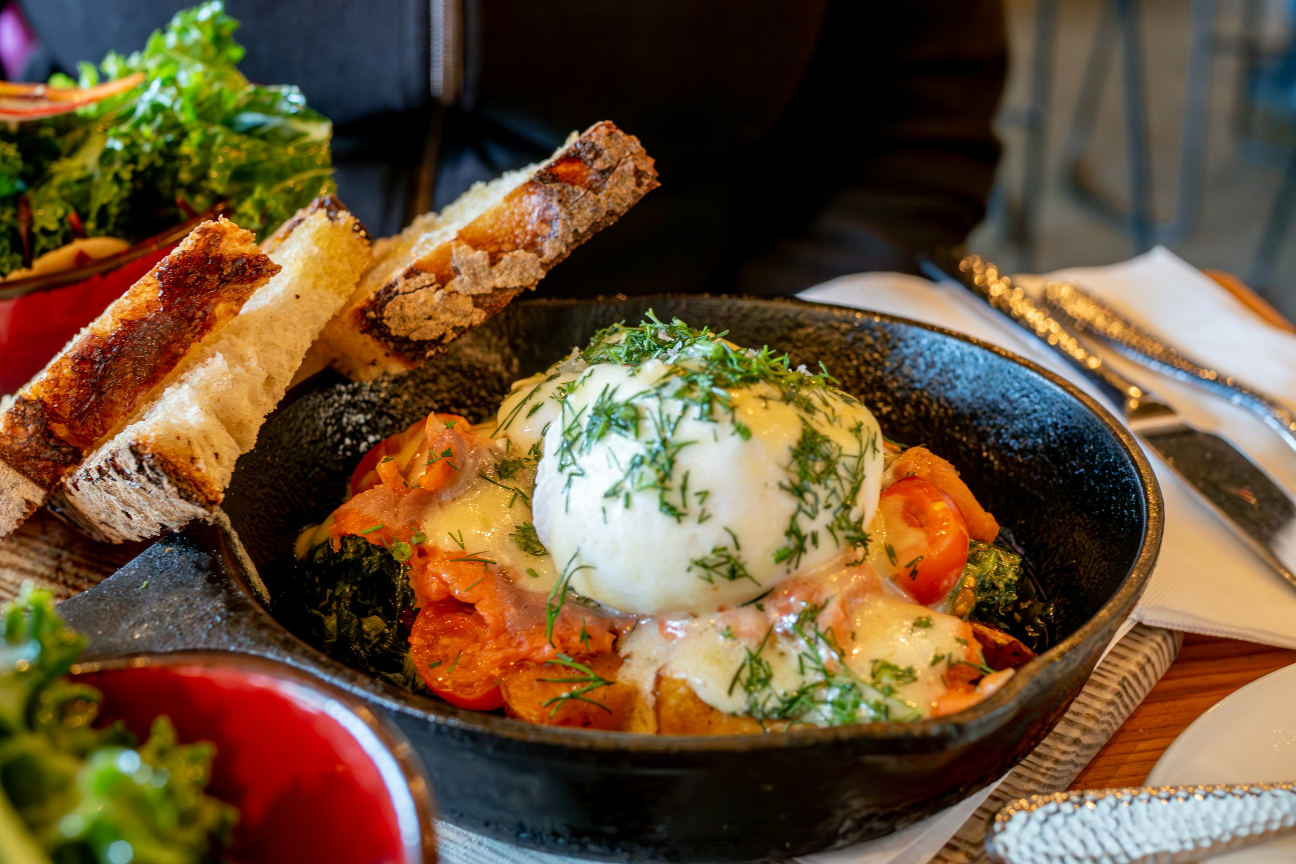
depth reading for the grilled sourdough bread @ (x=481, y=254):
0.285 metres
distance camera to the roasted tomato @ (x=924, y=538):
0.242 metres
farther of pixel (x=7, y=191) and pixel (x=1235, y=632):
Pixel (x=7, y=191)
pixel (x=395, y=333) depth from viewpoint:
0.281 metres
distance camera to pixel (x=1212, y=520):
0.301 metres
